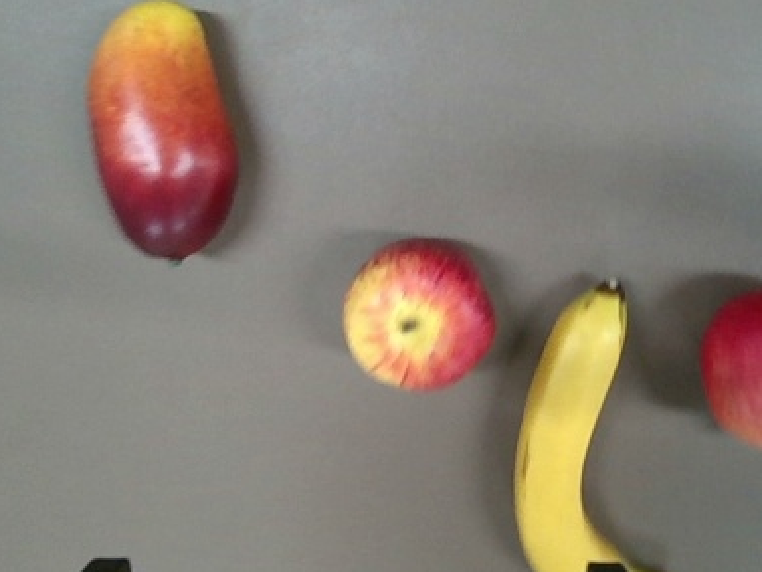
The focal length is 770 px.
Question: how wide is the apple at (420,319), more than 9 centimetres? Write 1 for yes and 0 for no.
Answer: 0

